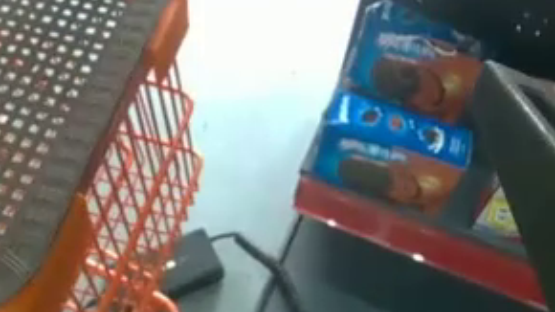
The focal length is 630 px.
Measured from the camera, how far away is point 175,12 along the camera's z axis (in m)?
0.331

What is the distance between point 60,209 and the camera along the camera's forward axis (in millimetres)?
248

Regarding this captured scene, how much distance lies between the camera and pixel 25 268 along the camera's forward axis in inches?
9.20

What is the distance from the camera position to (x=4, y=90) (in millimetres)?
364

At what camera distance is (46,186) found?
254 mm

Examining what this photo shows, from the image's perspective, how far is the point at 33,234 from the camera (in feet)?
0.792

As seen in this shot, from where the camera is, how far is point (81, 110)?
0.276 metres
